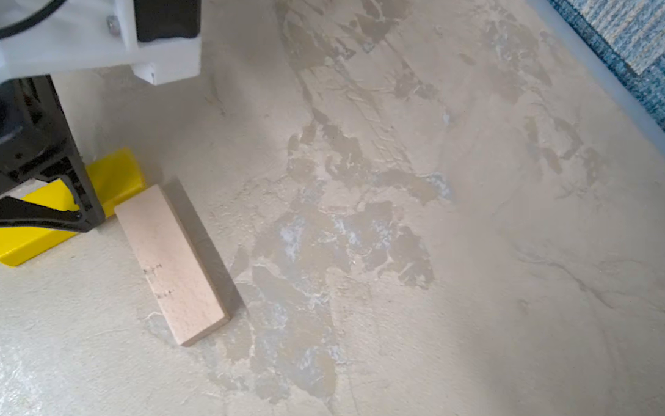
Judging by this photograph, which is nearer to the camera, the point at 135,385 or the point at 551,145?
the point at 135,385

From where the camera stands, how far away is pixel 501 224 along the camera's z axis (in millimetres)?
268

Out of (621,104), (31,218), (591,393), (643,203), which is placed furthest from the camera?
(621,104)

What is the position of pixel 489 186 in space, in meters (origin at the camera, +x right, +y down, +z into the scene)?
(0.105, -0.012, 0.278)

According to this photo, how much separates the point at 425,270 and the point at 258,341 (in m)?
0.11

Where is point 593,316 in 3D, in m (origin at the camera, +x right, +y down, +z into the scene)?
(0.159, 0.062, 0.247)

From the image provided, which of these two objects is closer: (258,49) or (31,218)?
(31,218)

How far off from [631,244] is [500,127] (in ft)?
0.36

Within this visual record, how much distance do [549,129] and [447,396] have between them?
188mm

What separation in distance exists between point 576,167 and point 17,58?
0.31 meters

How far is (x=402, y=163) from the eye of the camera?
0.28 meters

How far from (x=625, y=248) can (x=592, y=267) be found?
2.8cm

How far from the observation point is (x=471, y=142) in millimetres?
290

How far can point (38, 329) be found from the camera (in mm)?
231

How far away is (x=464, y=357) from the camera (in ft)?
0.77

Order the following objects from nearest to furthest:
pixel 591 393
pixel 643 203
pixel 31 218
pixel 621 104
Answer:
pixel 31 218 → pixel 591 393 → pixel 643 203 → pixel 621 104

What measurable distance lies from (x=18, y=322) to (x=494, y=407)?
27.8 centimetres

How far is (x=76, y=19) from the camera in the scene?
17.4cm

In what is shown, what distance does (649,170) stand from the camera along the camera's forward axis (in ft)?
0.94

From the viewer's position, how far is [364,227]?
10.37 inches

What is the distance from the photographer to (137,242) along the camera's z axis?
23.9 centimetres

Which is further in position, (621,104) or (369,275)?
(621,104)

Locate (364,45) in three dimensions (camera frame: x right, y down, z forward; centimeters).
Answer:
(2.4, -11.1, 31.8)
